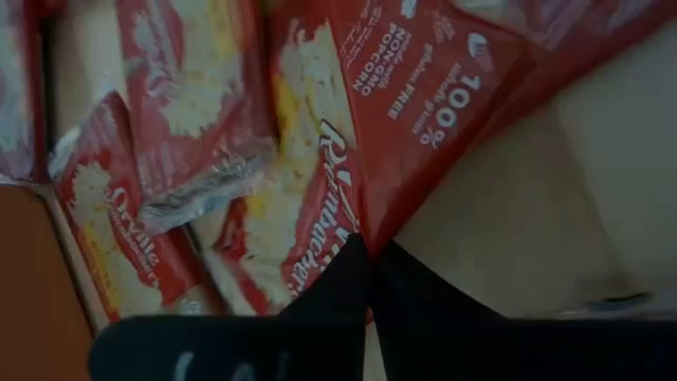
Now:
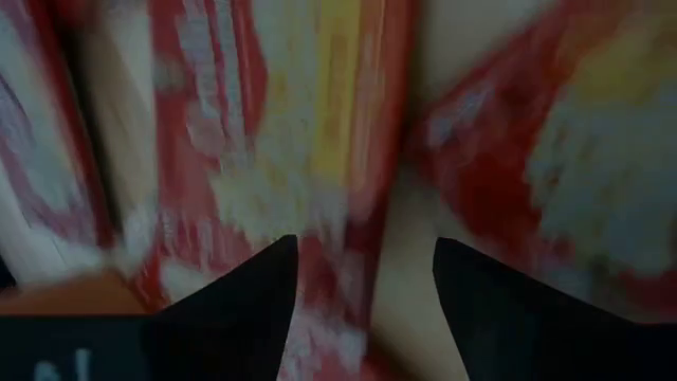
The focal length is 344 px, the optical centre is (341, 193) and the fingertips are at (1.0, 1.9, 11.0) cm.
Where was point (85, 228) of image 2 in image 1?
[25, 163]
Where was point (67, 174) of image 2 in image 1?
[22, 119]
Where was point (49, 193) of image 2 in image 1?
[5, 137]
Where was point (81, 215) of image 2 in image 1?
[24, 152]
